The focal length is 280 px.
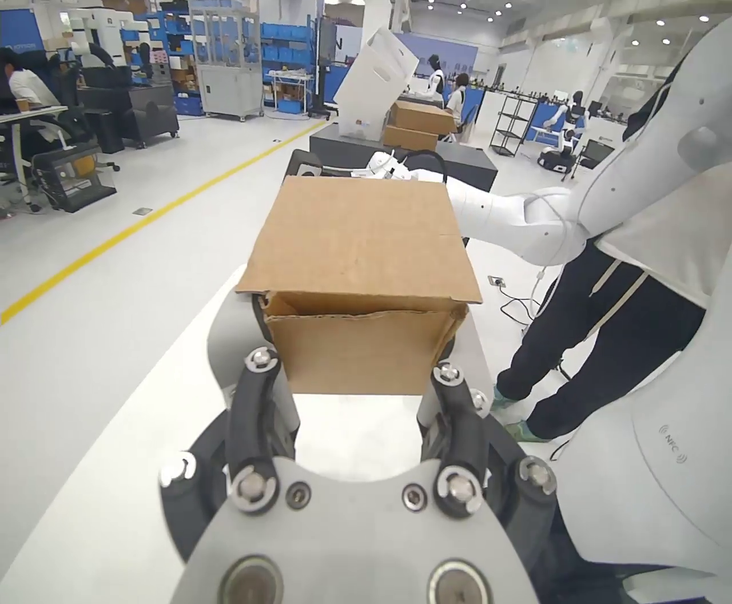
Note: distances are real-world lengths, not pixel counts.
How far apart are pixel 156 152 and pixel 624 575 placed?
4824mm

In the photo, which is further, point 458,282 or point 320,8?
point 320,8

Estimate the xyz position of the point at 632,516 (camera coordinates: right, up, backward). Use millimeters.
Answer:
(287, -220, -249)

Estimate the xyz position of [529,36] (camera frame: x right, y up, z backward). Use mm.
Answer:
(3599, 5610, -5154)

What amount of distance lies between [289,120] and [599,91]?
6.156 metres

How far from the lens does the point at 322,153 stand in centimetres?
108.9

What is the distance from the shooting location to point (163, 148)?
3.477 meters

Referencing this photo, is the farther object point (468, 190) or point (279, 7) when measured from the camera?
point (279, 7)

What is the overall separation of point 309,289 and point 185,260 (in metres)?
2.075

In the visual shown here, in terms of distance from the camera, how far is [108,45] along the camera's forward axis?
278.0 centimetres

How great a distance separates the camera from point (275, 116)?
5.579 metres

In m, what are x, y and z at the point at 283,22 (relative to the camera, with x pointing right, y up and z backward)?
(-1.490, 5.696, -5.101)

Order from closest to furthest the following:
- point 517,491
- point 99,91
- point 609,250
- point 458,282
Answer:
1. point 517,491
2. point 458,282
3. point 609,250
4. point 99,91

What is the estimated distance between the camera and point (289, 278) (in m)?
0.096

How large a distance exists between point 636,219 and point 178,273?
2.039 m

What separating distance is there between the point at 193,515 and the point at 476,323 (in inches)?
73.88

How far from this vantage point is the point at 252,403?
7.4 cm

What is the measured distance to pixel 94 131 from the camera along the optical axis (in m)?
2.927

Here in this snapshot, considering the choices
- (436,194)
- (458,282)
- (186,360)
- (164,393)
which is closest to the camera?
(458,282)

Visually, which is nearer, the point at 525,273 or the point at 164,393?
the point at 164,393

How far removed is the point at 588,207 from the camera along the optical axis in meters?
0.385

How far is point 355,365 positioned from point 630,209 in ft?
1.539

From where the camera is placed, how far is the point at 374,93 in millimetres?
1001
